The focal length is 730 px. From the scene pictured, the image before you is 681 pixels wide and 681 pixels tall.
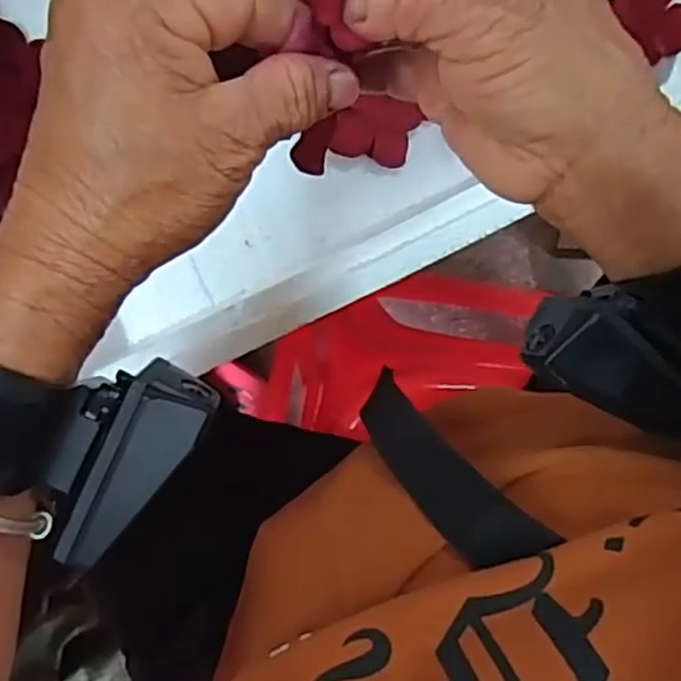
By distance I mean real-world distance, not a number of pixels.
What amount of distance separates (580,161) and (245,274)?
250 mm

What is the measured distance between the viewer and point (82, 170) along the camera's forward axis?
0.646 feet

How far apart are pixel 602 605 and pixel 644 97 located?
0.476 feet

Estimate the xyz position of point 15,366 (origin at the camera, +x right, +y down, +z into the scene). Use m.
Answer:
(-0.093, 0.007, 0.202)

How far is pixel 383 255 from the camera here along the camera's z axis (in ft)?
1.320

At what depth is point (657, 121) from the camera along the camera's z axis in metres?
0.225

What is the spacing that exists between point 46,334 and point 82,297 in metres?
0.014

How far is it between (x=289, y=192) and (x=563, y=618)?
1.007ft

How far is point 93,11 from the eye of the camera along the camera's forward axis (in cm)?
18.7

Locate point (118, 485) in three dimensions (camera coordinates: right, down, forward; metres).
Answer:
(-0.072, 0.046, 0.231)

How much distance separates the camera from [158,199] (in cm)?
20.2

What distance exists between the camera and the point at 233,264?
43.9cm

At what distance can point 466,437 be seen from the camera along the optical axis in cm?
30.5

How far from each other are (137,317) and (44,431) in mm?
223

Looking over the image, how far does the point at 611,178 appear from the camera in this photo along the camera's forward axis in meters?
0.229

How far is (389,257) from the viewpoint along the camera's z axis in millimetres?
402

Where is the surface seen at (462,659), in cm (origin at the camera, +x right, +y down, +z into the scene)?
(3.0, 8.1, 19.1)
